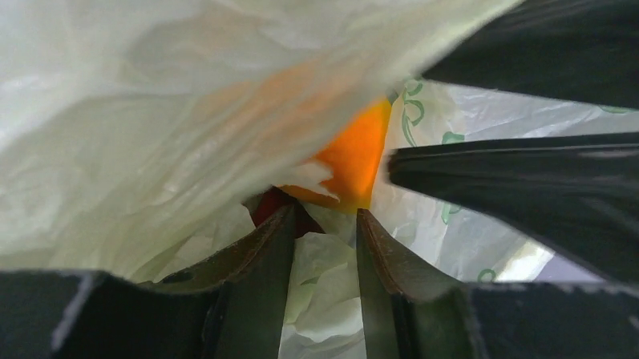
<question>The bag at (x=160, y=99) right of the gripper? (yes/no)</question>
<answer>no</answer>
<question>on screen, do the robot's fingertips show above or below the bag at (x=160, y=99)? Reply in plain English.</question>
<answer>The robot's fingertips appear below the bag at (x=160, y=99) in the camera image.</answer>
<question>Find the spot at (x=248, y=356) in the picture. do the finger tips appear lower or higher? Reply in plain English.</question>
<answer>In the picture, the finger tips appear higher than the spot at (x=248, y=356).</answer>
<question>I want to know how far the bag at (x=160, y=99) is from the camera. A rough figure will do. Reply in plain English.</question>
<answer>I'd estimate 142mm.</answer>
